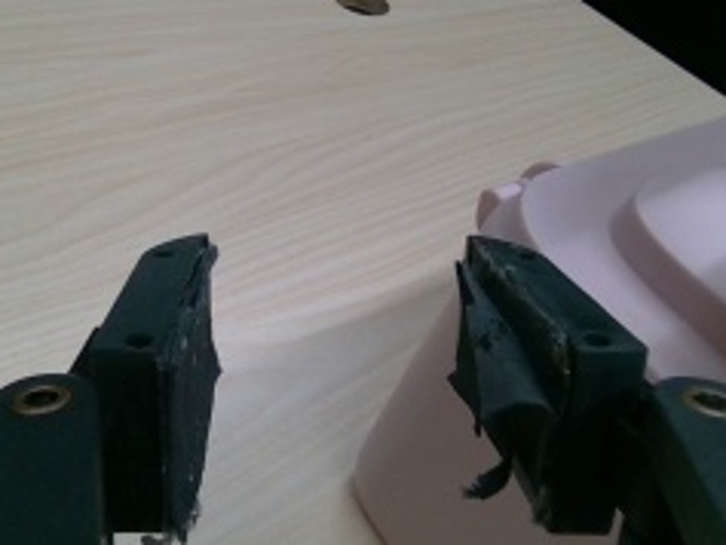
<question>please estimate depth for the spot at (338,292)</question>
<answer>32.7 centimetres or so.</answer>
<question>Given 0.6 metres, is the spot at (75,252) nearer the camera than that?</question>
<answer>yes</answer>
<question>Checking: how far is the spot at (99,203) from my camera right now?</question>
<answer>The spot at (99,203) sits about 31.8 centimetres away.</answer>
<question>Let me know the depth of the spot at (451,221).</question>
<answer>I'd say 38.9 centimetres.</answer>
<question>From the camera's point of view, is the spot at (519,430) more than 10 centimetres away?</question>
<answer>no</answer>
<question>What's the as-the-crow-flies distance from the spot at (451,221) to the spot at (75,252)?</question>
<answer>Roughly 20.7 centimetres.</answer>
